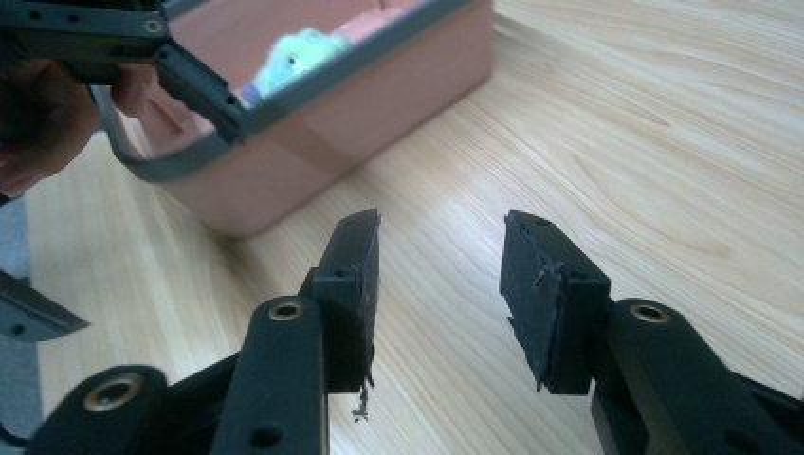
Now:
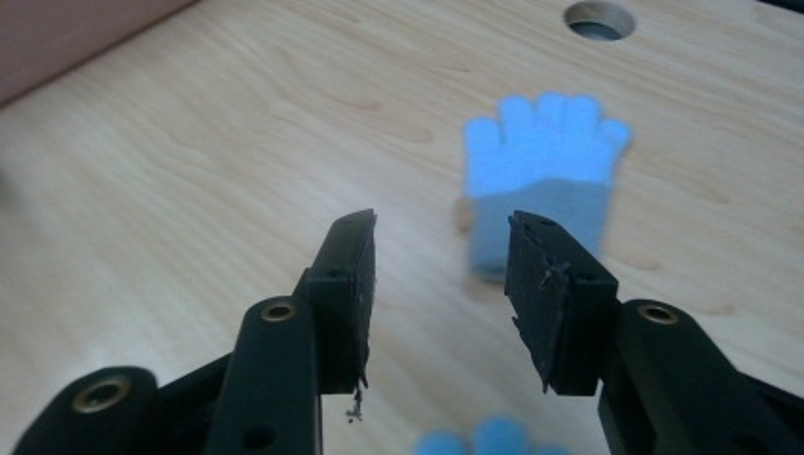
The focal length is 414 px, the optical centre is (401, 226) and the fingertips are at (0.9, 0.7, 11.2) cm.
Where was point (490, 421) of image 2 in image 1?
out of view
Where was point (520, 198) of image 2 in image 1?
out of view
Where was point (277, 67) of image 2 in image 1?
[579, 181]
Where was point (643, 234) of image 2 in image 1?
out of view
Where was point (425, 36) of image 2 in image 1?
[769, 151]
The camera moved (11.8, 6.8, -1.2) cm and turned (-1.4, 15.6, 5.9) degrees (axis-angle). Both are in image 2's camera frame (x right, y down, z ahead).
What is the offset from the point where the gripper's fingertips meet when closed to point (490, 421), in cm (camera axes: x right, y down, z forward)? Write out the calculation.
Match in image 1: out of view, so can't triangulate
Depth by eye ~ 15.6 cm
Right of the camera = (x - centre x) * depth / focal length = (490 - 401) * 15.6 / 414 = 3.4 cm
Down from the camera = (y - centre y) * depth / focal length = (421 - 226) * 15.6 / 414 = 7.3 cm
From the fingertips = (right, down, depth) - fingertips = (3.4, 7.3, 15.6) - (0.9, 0.7, 11.2) = (2.5, 6.6, 4.4) cm
Between the fingers? no
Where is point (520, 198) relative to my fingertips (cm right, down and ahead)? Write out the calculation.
Match in image 1: out of view, so can't triangulate
Depth by eye ~ 20.2 cm
Right of the camera = (x - centre x) * depth / focal length = (520 - 401) * 20.2 / 414 = 5.8 cm
Down from the camera = (y - centre y) * depth / focal length = (198 - 226) * 20.2 / 414 = -1.4 cm
From the fingertips = (right, down, depth) - fingertips = (5.8, -1.4, 20.2) - (0.9, 0.7, 11.2) = (4.9, -2.1, 9.0) cm
Between the fingers? no
